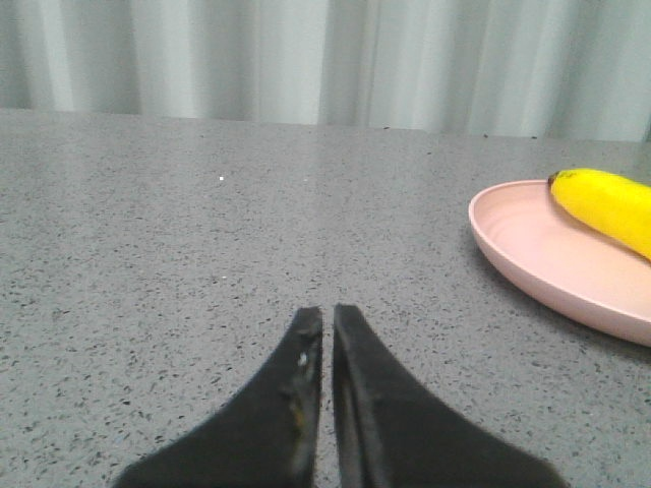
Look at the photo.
Q1. Find: distance between gripper tips and the plate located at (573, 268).
[a] 0.258 m
[b] 0.392 m
[c] 0.170 m
[d] 0.594 m
A1. a

